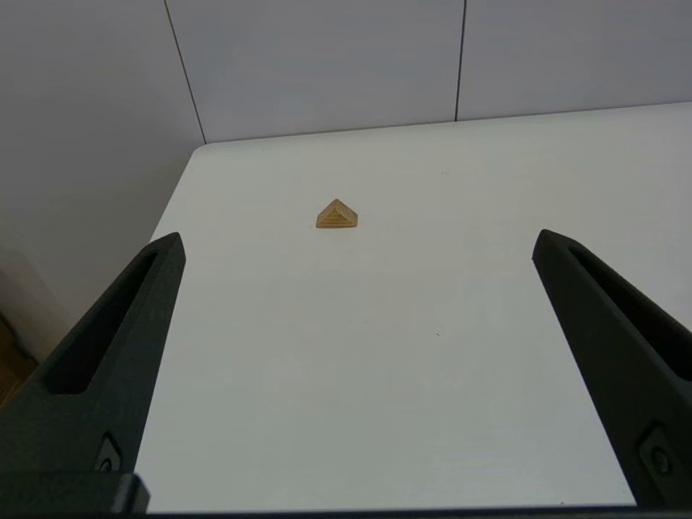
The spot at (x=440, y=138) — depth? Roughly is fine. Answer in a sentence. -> The estimated depth of the spot at (x=440, y=138) from the camera is 27 in.
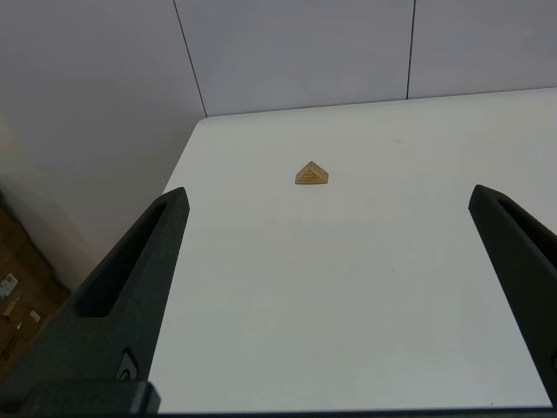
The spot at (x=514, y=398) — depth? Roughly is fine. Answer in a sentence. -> The estimated depth of the spot at (x=514, y=398) from the camera is 11 in.
